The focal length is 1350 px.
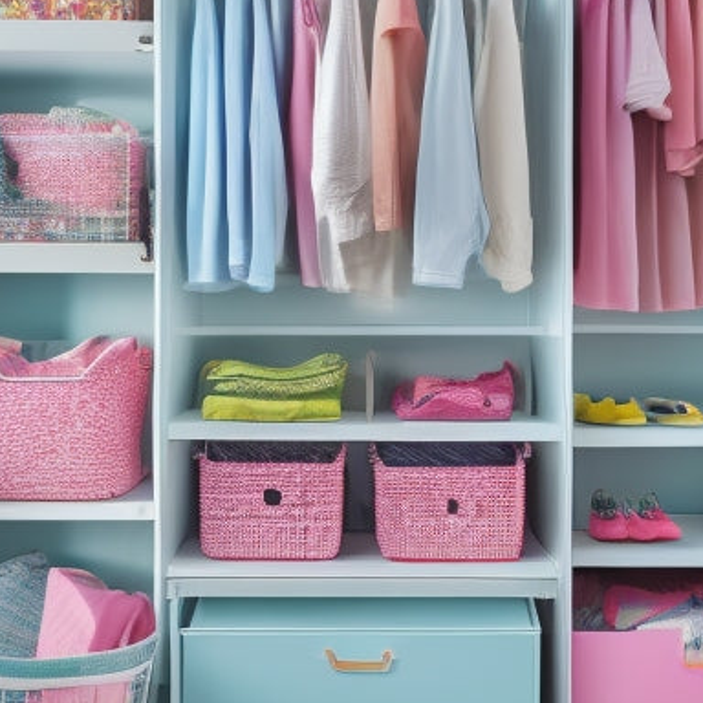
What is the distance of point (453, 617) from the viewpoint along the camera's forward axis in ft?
9.37

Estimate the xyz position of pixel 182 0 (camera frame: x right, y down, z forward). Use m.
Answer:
(-0.38, -0.78, 2.98)

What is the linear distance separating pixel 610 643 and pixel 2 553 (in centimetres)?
144

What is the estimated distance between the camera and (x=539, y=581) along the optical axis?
111 inches

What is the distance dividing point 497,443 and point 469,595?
0.34 meters

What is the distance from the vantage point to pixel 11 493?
292 cm

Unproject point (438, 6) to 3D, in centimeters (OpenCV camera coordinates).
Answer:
(18, -72, 279)

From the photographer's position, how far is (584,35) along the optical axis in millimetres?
2806

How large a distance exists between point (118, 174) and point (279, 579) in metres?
0.91

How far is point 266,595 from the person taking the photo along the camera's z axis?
9.48 ft

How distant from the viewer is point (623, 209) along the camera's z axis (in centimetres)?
280

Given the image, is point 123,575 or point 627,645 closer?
point 627,645

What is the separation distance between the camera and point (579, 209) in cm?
286

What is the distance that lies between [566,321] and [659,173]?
406 millimetres

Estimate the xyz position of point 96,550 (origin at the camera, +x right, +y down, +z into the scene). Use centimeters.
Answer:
(-61, 47, 329)

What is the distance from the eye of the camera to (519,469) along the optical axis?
112 inches

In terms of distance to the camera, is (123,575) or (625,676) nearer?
(625,676)

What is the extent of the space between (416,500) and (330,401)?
277 mm

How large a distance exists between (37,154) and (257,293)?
66cm

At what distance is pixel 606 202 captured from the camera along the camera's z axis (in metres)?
2.81
